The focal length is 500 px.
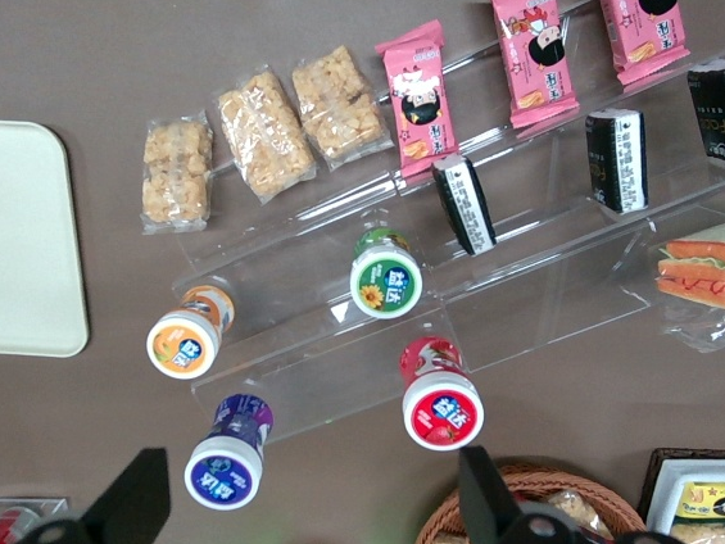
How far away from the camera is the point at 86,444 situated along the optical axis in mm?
614

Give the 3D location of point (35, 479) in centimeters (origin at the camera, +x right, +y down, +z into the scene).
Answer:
(-43.3, 27.4, 63.1)

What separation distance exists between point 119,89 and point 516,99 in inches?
15.18

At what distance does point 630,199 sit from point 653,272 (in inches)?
2.39

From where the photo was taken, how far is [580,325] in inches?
21.99

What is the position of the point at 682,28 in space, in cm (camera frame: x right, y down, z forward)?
(26.6, -20.3, 42.0)

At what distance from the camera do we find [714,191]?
405 millimetres

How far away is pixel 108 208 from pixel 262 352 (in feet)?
0.754

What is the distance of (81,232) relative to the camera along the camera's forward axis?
537 millimetres

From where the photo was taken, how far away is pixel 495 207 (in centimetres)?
52.6

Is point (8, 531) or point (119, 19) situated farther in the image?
point (8, 531)

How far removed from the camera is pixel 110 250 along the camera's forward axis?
542 millimetres

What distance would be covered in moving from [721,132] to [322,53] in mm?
347

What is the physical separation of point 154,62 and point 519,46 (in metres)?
0.345

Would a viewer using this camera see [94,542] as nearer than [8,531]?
Yes

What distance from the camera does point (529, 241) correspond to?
1.760 feet

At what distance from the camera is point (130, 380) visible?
1.928 ft

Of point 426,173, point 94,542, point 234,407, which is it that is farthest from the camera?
point 426,173

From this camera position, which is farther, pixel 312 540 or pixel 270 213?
pixel 312 540

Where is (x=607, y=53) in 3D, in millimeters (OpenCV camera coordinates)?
(234, -210, 480)

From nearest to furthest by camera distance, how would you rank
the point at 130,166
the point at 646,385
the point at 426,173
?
the point at 426,173 → the point at 130,166 → the point at 646,385

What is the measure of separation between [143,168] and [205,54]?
0.135 metres

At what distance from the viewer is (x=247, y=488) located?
353 mm
